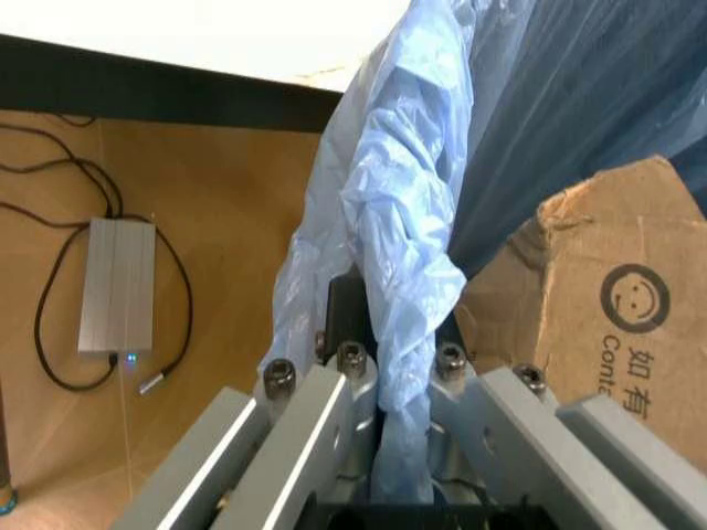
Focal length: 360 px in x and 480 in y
Would you say the point at (19, 389) lies more than 100 centimeters from where the camera is?
A: Yes
B: No
Answer: B
Estimate the camera's range to the point at (88, 95).
A: 11 centimeters
B: 18 centimeters
Answer: B
depth of the point at (185, 141)
A: 185 centimeters
B: 107 centimeters
Answer: B
Estimate the distance from the camera to the point at (129, 490).
A: 104 centimeters
B: 154 centimeters
C: 70 centimeters
Answer: C
how far between the point at (88, 95) and the point at (129, 490)
A: 71 centimeters
B: 112 centimeters
Answer: A
Does the point at (119, 339) or the point at (161, 193) sit farther from the camera?
A: the point at (161, 193)
B: the point at (119, 339)
Answer: A
Range to the point at (223, 212)?
A: 581 centimeters
B: 185 centimeters
C: 104 centimeters
D: 328 centimeters
Answer: C
